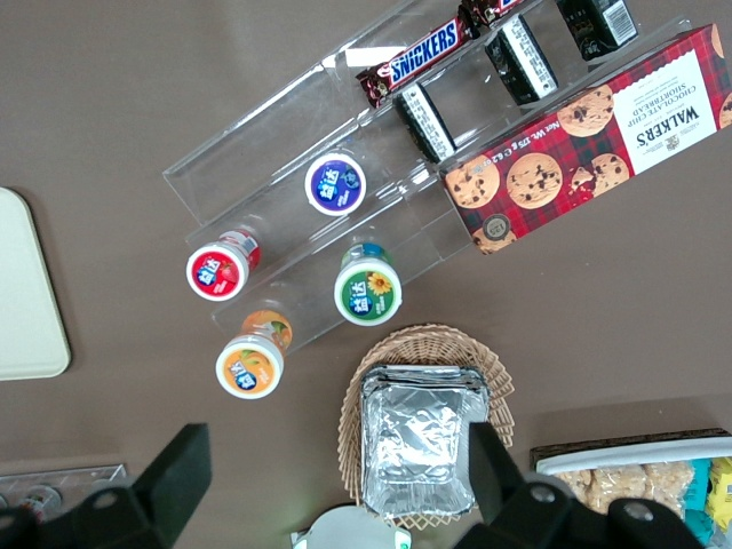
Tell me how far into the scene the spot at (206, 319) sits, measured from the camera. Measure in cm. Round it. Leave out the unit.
61
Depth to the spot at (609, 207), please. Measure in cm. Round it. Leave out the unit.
57
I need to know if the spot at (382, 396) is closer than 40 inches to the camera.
yes
